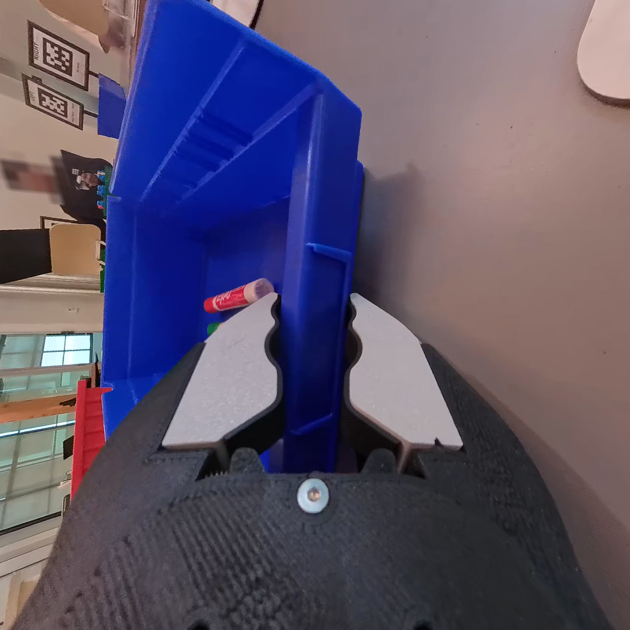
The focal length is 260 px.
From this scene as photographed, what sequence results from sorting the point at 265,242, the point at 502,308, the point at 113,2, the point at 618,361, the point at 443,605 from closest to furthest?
the point at 443,605 < the point at 618,361 < the point at 502,308 < the point at 265,242 < the point at 113,2

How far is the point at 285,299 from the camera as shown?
0.368 ft

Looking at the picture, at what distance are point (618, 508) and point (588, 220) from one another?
83 millimetres

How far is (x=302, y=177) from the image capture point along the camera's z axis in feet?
0.346

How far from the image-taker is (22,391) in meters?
4.469

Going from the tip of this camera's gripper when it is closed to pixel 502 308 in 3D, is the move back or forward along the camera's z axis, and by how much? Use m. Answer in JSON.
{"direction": "back", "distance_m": 0.048}

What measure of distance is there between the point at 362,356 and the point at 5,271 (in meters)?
2.059

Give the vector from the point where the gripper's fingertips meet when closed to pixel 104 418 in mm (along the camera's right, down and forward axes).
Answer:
(-184, 100, 88)

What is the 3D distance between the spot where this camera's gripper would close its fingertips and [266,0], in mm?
293

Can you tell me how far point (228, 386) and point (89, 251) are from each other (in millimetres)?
2126

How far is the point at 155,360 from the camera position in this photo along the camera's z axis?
1.043 feet

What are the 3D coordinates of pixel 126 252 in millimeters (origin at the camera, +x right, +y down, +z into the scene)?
(-203, -67, 285)

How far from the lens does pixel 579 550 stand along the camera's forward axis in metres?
0.080

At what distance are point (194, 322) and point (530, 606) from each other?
0.355 metres

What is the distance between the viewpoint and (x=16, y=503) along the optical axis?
4.280m

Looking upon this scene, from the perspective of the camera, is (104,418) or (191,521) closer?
(191,521)

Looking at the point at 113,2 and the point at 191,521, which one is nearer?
the point at 191,521

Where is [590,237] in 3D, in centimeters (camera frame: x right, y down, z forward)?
(8.3, -2.3, 8.0)

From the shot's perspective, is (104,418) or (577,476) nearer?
(577,476)

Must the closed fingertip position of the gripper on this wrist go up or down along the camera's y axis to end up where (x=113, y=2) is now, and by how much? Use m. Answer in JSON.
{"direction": "up", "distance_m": 1.290}

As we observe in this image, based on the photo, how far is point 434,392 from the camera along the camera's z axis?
75 millimetres

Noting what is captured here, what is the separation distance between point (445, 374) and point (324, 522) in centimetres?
5.5

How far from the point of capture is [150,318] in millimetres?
308

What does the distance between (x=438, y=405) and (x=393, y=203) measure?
0.101 m

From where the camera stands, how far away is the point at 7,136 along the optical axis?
116.55 inches

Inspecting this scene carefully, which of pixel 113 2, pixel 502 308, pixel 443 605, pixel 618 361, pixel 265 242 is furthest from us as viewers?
pixel 113 2

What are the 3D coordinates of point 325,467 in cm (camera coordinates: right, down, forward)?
(0.5, 7.4, 12.7)
